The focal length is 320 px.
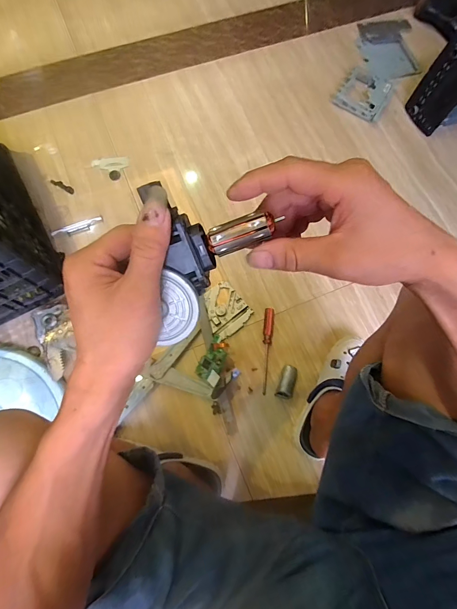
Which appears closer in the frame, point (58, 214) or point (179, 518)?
point (179, 518)

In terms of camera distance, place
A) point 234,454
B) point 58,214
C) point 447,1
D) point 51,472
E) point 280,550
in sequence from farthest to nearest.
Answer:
point 447,1
point 58,214
point 234,454
point 280,550
point 51,472

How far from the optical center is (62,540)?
0.215 meters

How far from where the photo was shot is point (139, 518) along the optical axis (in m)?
0.304

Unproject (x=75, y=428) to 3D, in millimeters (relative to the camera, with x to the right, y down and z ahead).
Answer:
(-101, 82, 212)

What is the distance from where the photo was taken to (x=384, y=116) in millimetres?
904

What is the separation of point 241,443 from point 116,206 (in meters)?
0.639

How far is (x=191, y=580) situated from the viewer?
1.015ft

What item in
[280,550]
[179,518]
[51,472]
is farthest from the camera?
[280,550]

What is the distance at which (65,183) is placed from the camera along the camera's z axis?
2.662 feet

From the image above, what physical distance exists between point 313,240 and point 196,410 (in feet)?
1.844

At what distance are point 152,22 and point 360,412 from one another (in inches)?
47.32

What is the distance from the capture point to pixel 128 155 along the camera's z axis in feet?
2.757

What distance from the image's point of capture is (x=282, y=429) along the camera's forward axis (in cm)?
68.7

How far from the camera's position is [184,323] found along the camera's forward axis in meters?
0.245

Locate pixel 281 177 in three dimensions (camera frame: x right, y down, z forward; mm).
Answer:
(34, -82, 207)

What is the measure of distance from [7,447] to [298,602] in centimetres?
31.4

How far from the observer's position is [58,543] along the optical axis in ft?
0.700

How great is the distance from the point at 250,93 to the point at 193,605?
1.066 meters

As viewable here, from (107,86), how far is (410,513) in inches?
44.89

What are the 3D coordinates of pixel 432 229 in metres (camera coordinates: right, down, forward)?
(0.138, -0.051, 0.217)

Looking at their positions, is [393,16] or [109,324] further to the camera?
[393,16]

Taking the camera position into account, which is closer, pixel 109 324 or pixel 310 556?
pixel 109 324
